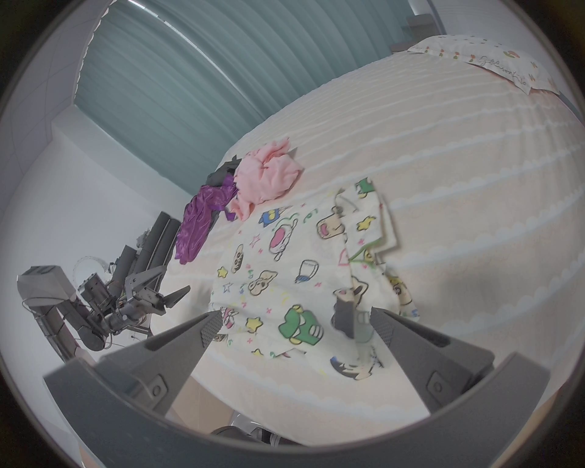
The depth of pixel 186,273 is 47.4cm.
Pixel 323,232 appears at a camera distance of 18.1cm.
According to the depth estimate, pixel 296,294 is 16.2cm from the camera.
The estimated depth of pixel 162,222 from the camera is 173.9cm.
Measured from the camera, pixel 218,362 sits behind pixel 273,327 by 6.3cm.
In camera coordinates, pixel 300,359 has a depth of 15.4cm.
